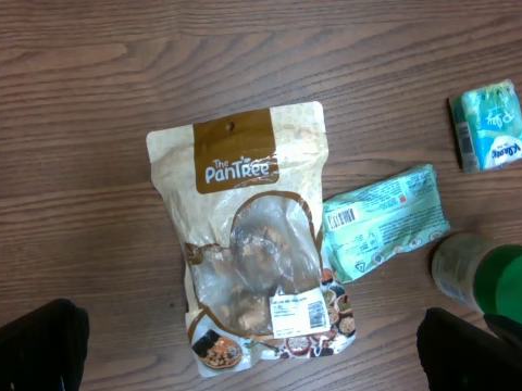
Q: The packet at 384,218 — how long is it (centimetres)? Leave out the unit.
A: 10.7
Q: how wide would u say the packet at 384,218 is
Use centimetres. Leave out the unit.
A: 6.5
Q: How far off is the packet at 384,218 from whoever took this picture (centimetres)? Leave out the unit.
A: 32.1
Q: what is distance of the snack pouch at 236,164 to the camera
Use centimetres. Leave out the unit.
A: 29.0
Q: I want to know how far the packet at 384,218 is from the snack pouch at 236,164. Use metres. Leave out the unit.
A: 0.145
